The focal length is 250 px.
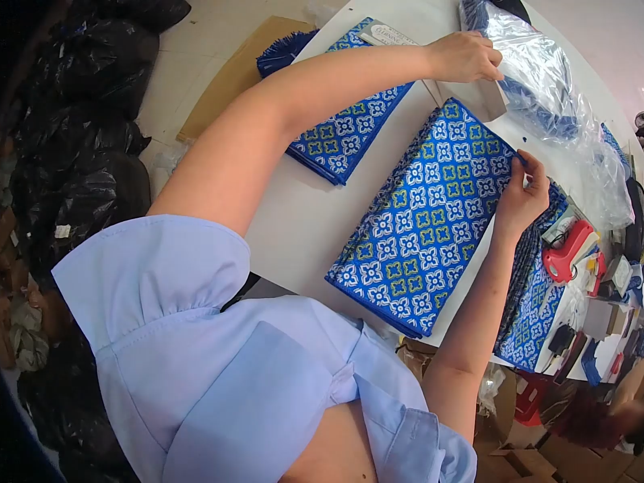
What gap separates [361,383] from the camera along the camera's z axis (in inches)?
7.50

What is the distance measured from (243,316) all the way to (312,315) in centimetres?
9.1

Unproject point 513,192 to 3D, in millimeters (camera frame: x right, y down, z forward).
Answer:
(233, -61, 233)

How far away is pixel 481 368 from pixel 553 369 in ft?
1.417

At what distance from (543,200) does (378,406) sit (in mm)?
295

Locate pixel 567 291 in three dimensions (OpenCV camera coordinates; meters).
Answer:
(0.580, 0.128, 0.361)

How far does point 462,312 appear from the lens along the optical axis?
295 millimetres

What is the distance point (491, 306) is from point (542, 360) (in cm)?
40.5

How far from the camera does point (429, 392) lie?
26.7cm

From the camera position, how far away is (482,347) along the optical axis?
0.256 meters

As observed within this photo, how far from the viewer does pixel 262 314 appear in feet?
0.563

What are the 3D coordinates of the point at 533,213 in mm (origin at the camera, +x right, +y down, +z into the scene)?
(258, -33, 220)

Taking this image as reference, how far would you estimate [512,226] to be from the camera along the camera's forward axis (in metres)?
0.234

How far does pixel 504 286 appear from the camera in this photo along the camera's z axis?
0.256m

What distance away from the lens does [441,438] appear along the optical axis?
0.165 meters

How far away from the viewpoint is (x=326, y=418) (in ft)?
0.528

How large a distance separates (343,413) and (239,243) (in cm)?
16.0
